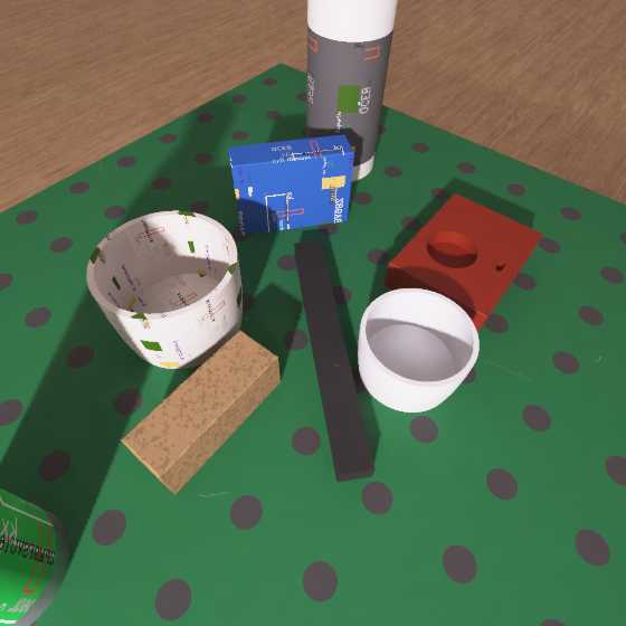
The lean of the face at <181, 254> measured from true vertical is 4 deg.
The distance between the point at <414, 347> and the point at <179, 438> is 14.7 cm.
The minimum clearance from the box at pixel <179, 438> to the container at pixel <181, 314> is 1.0 cm.
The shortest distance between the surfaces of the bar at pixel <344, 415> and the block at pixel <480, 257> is 4.0 cm.
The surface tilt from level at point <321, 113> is 90 deg.
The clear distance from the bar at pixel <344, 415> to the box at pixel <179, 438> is 2.3 cm.
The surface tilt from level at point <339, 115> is 90 deg.
